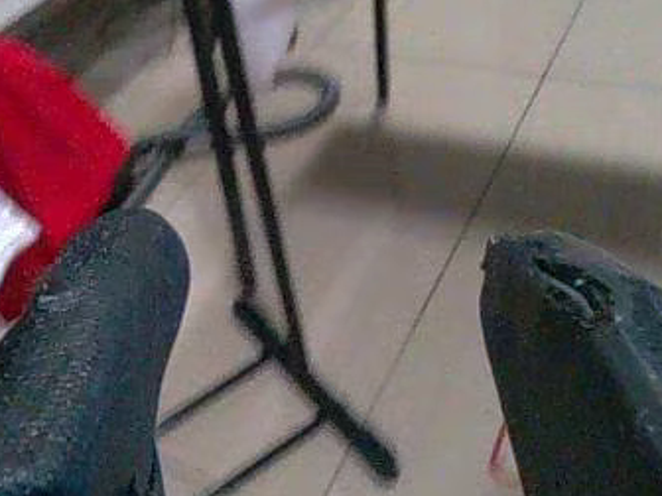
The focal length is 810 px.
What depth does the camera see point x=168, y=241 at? 9.3cm
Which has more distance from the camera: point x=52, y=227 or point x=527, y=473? point x=52, y=227
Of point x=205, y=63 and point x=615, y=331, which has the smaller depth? point x=615, y=331
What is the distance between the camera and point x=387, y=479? 111.6cm
